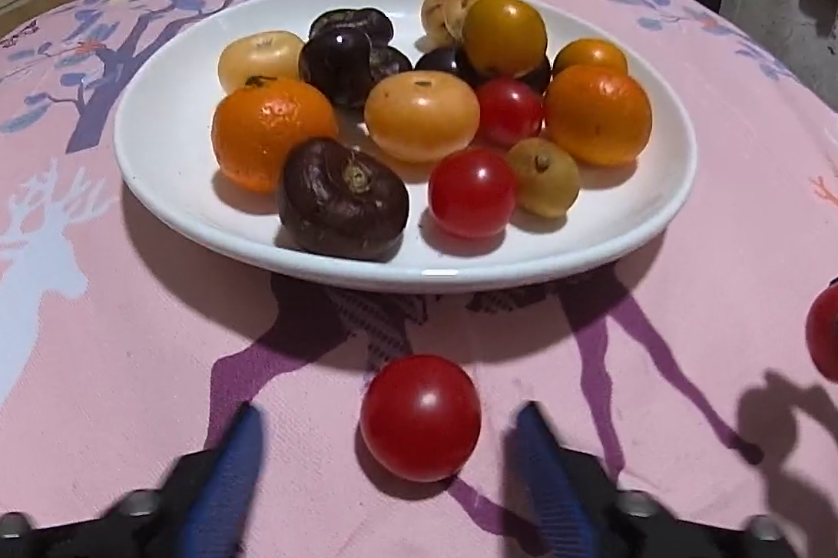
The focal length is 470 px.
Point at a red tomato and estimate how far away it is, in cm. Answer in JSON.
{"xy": [422, 417], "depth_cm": 10.5}
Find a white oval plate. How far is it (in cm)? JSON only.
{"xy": [599, 220], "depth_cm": 16.1}
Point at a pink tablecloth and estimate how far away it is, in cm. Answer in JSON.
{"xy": [11, 364], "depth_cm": 13.0}
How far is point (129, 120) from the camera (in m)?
0.162
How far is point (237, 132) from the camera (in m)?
0.146
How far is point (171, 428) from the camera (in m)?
0.123
